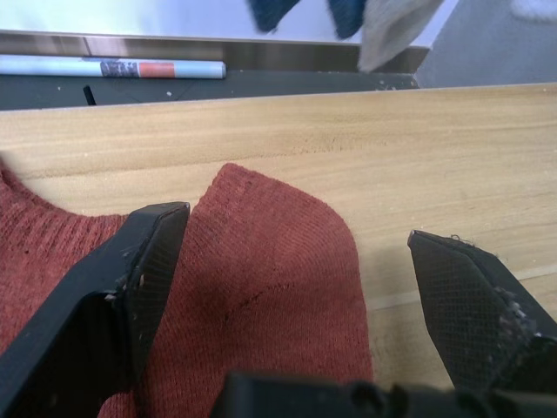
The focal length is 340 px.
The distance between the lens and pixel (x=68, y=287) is 6.0 centimetres.
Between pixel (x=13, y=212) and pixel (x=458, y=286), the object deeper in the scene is pixel (x=13, y=212).
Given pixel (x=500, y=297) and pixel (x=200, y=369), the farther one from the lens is pixel (x=200, y=369).
